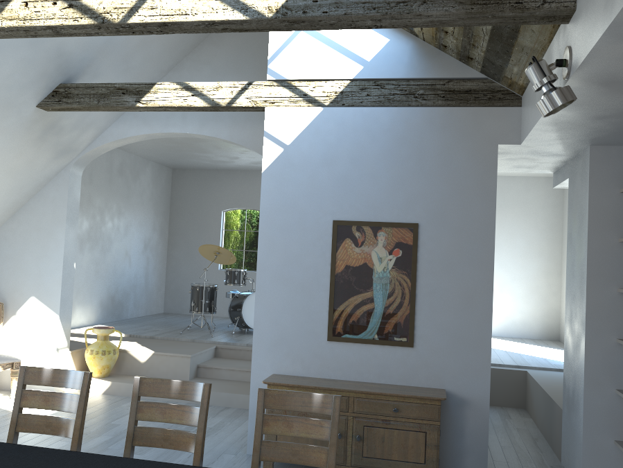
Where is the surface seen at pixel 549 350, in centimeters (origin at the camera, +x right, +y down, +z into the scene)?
(370, 181, 960)

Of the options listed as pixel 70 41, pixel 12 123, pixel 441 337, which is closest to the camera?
pixel 441 337

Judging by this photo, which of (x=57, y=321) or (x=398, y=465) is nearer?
(x=398, y=465)

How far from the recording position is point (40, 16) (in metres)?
3.80

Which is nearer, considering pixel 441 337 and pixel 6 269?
pixel 441 337

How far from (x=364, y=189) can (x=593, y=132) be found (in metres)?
1.85

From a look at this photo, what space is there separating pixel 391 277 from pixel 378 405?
1.06 metres

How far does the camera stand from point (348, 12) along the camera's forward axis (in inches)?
135

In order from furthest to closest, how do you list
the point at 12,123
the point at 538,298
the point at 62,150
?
the point at 538,298
the point at 62,150
the point at 12,123

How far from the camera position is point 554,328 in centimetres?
1104

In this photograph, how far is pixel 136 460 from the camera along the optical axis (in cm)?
291

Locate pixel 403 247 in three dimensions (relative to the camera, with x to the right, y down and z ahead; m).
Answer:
(0.79, 0.12, 5.25)

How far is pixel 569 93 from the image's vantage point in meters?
3.27

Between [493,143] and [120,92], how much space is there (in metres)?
3.48

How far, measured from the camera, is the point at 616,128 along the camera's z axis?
4380 mm

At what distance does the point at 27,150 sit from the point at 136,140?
1.28m

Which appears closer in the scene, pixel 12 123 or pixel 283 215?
pixel 283 215

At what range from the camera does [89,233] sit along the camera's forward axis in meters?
9.64

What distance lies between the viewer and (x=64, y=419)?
361 centimetres

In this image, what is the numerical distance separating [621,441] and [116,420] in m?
4.65

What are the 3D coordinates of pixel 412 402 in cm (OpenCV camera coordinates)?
(79, 132, 485)

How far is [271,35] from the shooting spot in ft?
18.3

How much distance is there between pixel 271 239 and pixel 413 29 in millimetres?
2181
